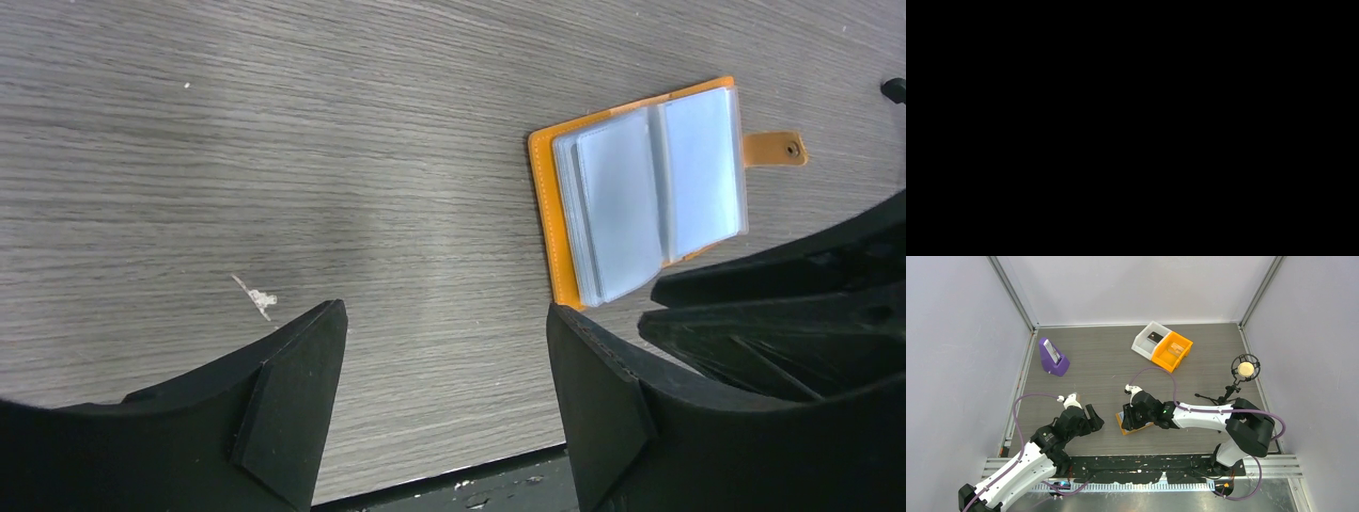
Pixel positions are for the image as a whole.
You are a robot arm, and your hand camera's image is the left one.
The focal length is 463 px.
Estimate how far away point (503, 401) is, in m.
0.253
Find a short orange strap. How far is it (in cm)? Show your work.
Location: (772, 149)
Endpoints: (774, 131), (777, 165)
Size in pixels = √((777 - 774)² + (165 - 131)²) = 34 px
Physical size ≈ 2.1 cm
Distance from the camera = focal length · physical size / size in pixels = 463 · 2.1 / 34 = 28.6 cm
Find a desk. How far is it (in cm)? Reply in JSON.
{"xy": [321, 160], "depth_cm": 18.7}
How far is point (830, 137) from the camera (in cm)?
36.2
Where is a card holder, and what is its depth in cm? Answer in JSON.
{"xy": [641, 193], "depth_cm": 25.6}
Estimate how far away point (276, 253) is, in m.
0.185
